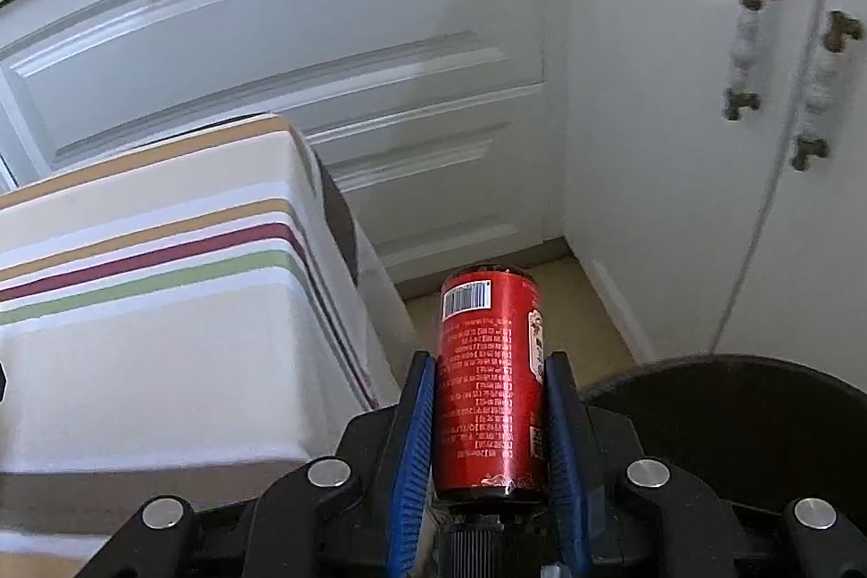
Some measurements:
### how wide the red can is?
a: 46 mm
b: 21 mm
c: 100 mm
b

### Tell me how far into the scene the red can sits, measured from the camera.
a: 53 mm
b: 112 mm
b

